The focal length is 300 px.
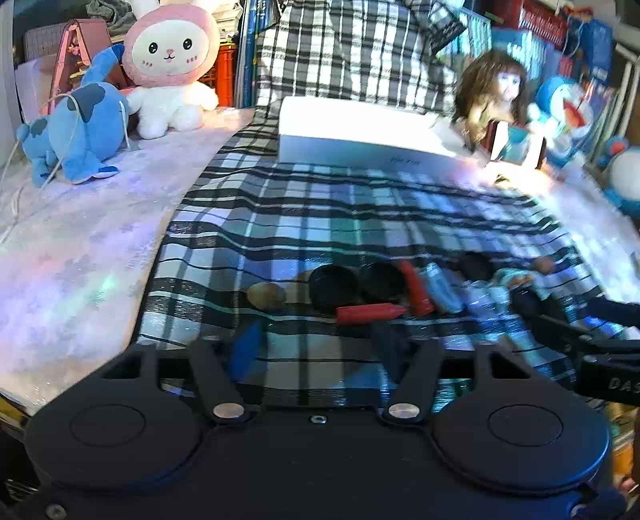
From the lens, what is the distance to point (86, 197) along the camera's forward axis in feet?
0.870

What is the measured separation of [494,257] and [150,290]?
279 millimetres

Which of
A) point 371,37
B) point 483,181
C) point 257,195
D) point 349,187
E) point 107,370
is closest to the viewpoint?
point 107,370

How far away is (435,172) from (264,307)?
0.283 meters

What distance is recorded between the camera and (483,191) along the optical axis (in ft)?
1.141

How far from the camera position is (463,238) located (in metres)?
0.255

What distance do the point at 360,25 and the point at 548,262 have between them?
516mm

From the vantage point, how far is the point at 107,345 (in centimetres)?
14.4

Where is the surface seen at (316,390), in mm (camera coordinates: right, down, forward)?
(-1, 72, 143)

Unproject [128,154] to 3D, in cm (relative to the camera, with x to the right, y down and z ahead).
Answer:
(-27.6, -14.1, 35.5)

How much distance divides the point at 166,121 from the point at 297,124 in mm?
224

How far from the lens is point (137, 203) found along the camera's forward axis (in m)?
0.259

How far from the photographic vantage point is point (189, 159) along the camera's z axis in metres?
0.340

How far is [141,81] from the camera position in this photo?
1.201ft

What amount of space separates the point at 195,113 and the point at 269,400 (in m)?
0.462

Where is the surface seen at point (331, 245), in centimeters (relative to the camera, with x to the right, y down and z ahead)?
(1.0, -0.5, 23.3)

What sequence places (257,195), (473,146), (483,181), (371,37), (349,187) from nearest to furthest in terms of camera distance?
1. (257,195)
2. (349,187)
3. (483,181)
4. (473,146)
5. (371,37)

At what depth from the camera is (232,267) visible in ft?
0.661

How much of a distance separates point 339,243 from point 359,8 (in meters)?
0.515

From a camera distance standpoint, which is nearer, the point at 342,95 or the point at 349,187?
the point at 349,187

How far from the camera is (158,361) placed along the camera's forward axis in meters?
0.077

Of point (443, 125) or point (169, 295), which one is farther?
point (443, 125)

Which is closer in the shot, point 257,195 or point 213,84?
point 257,195
